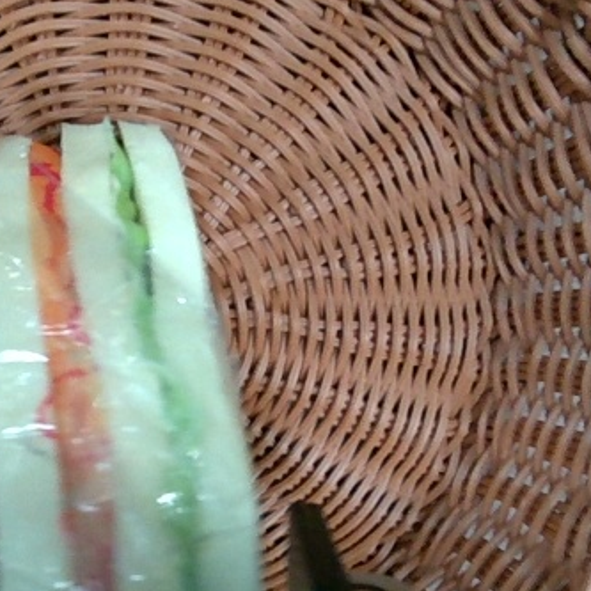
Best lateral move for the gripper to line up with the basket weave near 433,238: right.
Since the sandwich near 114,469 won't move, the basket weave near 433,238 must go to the left in the image to meet it.
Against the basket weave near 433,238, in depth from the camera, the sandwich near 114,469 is closer.
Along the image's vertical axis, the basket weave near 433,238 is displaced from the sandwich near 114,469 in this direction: up.
